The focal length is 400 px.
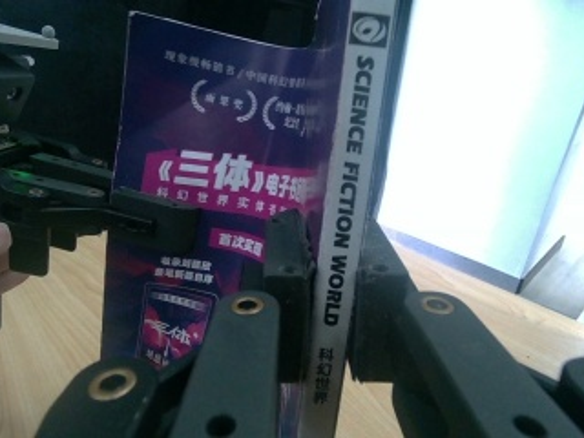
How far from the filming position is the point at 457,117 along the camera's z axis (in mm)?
1771

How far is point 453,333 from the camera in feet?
0.208

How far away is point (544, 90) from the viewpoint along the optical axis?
5.029 ft

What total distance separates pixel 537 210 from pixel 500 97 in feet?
1.599

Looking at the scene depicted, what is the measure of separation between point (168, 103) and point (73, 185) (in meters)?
0.064

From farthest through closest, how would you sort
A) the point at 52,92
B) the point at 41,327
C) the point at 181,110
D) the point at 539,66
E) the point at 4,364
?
1. the point at 539,66
2. the point at 52,92
3. the point at 41,327
4. the point at 4,364
5. the point at 181,110

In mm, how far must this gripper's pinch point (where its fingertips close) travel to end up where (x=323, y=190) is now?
40

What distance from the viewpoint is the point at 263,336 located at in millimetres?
61

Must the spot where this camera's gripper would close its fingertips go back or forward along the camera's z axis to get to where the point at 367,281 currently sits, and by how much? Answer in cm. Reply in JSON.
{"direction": "back", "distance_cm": 3.9}

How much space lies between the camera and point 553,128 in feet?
5.047

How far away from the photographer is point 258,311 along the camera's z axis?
0.069 m

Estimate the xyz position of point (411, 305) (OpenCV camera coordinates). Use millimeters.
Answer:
(21, 15, 71)

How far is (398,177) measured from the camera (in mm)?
2020

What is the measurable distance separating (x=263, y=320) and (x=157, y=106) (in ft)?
0.449

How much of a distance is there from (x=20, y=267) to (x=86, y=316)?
0.234 meters

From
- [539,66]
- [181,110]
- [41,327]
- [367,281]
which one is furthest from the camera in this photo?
[539,66]

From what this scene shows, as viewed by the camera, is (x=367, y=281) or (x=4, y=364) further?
(x=4, y=364)

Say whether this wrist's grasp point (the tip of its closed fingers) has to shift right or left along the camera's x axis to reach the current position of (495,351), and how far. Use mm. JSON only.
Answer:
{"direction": "right", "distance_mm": 23}

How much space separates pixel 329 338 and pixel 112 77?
1.254m

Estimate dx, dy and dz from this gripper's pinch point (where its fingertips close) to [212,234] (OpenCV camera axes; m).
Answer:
(-0.044, 0.001, 0.075)

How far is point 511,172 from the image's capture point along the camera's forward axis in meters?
1.665

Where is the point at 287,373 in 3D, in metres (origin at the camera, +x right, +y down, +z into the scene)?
(-0.001, 0.030, 0.078)

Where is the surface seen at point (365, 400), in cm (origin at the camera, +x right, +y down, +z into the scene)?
(5.9, 14.5, 31.6)

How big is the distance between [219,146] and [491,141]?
1.779 meters

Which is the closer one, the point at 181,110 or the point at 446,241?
the point at 181,110

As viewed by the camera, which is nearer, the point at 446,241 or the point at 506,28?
the point at 506,28

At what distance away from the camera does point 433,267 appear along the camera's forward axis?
1.767ft
